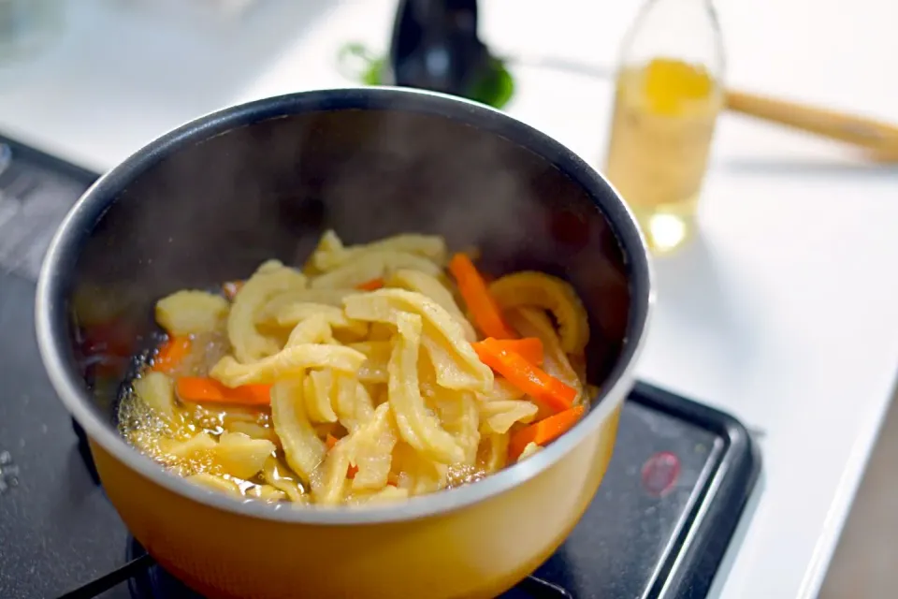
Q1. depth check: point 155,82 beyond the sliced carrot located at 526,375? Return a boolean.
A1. True

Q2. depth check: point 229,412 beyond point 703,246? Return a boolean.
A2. False

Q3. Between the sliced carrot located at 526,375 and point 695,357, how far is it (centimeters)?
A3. 11.3

